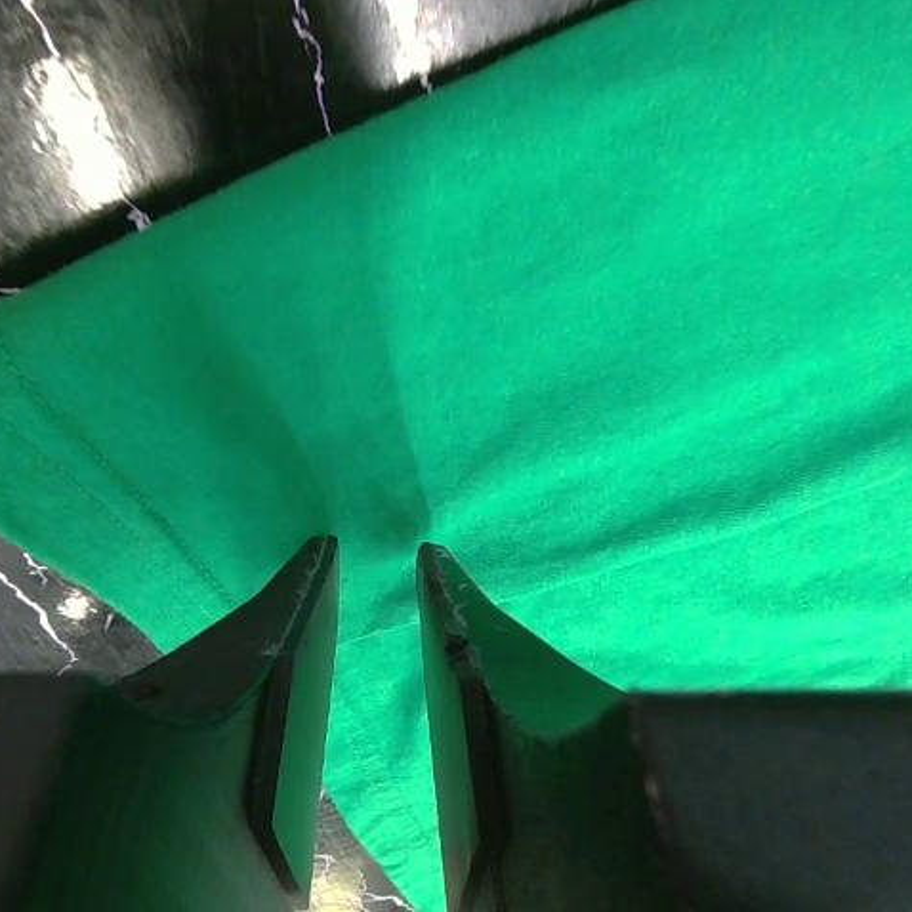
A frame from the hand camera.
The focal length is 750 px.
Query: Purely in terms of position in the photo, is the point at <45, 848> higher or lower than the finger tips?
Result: The point at <45, 848> is lower in the photo.
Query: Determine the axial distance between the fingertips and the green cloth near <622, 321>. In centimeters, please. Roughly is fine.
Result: The approach-axis offset between the TCP and the green cloth near <622, 321> is 2 centimeters.
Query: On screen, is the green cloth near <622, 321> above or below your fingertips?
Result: The green cloth near <622, 321> appears above the fingertips in the picture.
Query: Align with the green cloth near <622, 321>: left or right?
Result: In this image, the green cloth near <622, 321> sits on the gripper's right.
